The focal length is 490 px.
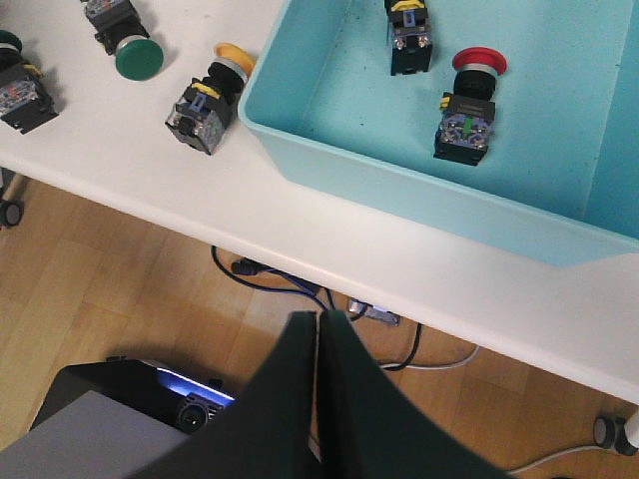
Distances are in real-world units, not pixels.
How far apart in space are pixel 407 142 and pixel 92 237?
39.22 inches

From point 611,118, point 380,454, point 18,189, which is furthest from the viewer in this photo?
point 18,189

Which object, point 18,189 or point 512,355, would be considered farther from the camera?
point 18,189

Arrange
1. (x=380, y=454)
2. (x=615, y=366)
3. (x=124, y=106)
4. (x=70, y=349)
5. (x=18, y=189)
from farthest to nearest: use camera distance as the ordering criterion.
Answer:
(x=18, y=189)
(x=70, y=349)
(x=124, y=106)
(x=615, y=366)
(x=380, y=454)

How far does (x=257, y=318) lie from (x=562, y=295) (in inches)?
32.50

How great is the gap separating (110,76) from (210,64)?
8.3 cm

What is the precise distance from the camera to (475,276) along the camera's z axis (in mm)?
350

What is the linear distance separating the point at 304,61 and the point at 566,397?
981 millimetres

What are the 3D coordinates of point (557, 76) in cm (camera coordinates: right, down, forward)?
(18.7, -11.8, 38.5)

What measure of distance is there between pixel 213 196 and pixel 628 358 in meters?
0.311

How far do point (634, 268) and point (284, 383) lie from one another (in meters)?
0.348

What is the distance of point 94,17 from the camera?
395 mm

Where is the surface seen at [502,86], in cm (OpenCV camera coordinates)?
(14.5, -11.0, 38.5)

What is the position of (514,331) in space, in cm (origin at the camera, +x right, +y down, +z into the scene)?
(13.6, 7.1, 33.8)

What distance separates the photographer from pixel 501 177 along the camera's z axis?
36.4 centimetres

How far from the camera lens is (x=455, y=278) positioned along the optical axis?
350mm

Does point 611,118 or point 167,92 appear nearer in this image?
point 611,118

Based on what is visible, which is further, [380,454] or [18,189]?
[18,189]

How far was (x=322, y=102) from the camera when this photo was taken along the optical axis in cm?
38.9

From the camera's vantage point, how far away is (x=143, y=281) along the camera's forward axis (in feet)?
3.708

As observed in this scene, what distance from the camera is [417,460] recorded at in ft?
0.196

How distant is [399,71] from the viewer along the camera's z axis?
1.262ft

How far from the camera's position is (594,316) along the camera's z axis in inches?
13.30
